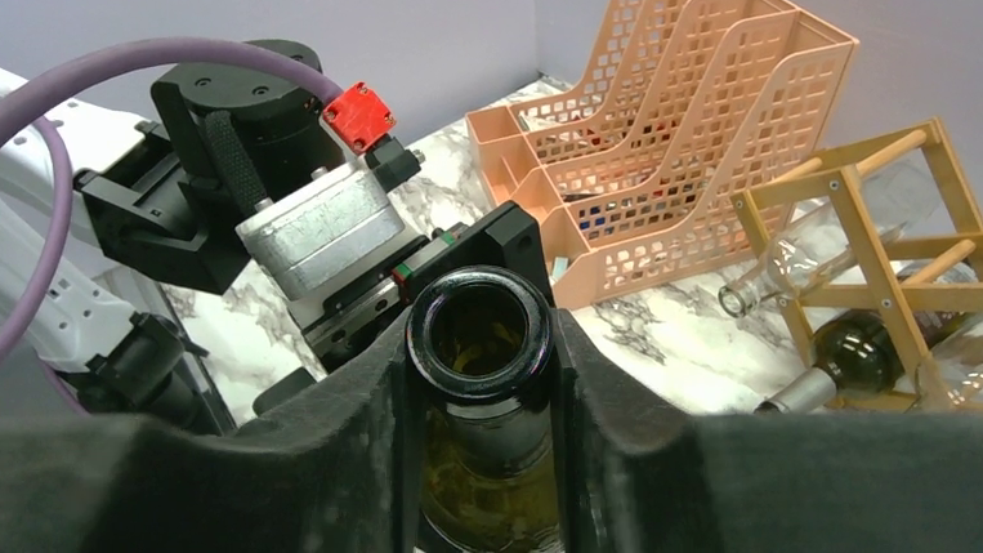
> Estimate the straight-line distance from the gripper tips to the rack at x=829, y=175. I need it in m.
0.393
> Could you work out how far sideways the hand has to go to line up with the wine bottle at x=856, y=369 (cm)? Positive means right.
29.9
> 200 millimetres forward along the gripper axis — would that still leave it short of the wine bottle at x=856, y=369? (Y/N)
N.
